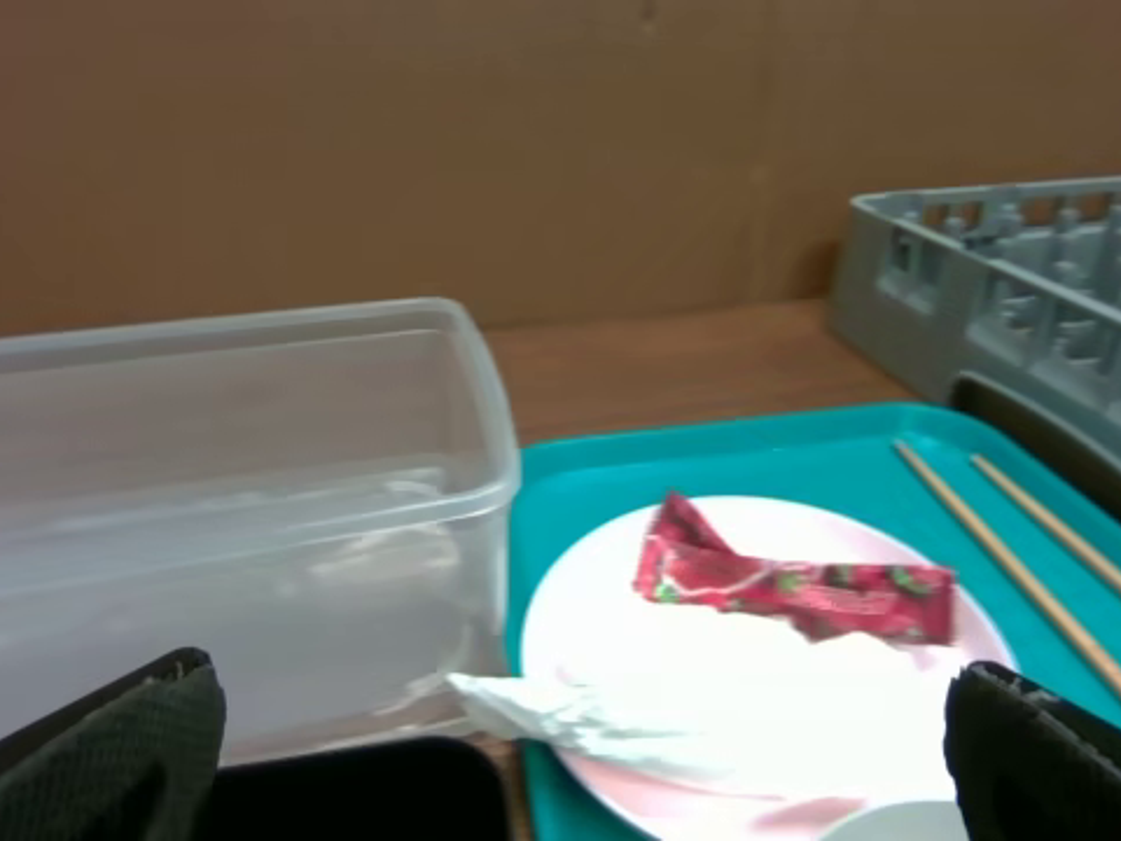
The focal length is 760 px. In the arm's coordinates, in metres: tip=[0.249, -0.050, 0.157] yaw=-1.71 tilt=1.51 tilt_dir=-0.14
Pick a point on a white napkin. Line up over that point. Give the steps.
White napkin: at (739, 711)
Spot straight below the gripper: below the image
Offset right in the image ~ 0.059 m
Offset up in the image ~ 0.128 m
Image right, in the arm's axes = (cos(yaw), sin(yaw)) = (cos(-1.71), sin(-1.71)) = (-0.139, -0.990)
Image up, in the arm's axes = (-sin(yaw), cos(yaw)) = (0.990, -0.139)
Move = offset right * image right + offset up * image up = 0.059 * (-0.139, -0.990) + 0.128 * (0.990, -0.139) = (0.119, -0.076) m
New position = tip + move = (0.249, -0.050) + (0.119, -0.076) = (0.368, -0.126) m
Distance to move = sqrt(0.119**2 + (-0.076)**2) = 0.141 m
Lined up already (within 0.02 m)? 0.141 >= 0.02, so no
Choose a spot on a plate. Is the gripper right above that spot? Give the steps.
Plate: at (781, 529)
Spot straight below the gripper: below the image
Offset right in the image ~ 0.094 m
Offset up in the image ~ 0.225 m
Image right, in the arm's axes = (cos(yaw), sin(yaw)) = (cos(-1.71), sin(-1.71)) = (-0.139, -0.990)
Image up, in the arm's axes = (-sin(yaw), cos(yaw)) = (0.990, -0.139)
Move = offset right * image right + offset up * image up = 0.094 * (-0.139, -0.990) + 0.225 * (0.990, -0.139) = (0.210, -0.124) m
New position = tip + move = (0.249, -0.050) + (0.210, -0.124) = (0.459, -0.174) m
Distance to move = sqrt(0.210**2 + (-0.124)**2) = 0.244 m
Lined up (within 0.02 m)? 0.244 >= 0.02, so no
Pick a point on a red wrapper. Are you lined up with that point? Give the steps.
Red wrapper: at (883, 599)
Spot straight below the gripper: below the image
Offset right in the image ~ 0.114 m
Offset up in the image ~ 0.152 m
Image right, in the arm's axes = (cos(yaw), sin(yaw)) = (cos(-1.71), sin(-1.71)) = (-0.139, -0.990)
Image up, in the arm's axes = (-sin(yaw), cos(yaw)) = (0.990, -0.139)
Move = offset right * image right + offset up * image up = 0.114 * (-0.139, -0.990) + 0.152 * (0.990, -0.139) = (0.135, -0.134) m
New position = tip + move = (0.249, -0.050) + (0.135, -0.134) = (0.384, -0.184) m
Distance to move = sqrt(0.135**2 + (-0.134)**2) = 0.190 m
Lined up (within 0.02 m)? 0.190 >= 0.02, so no
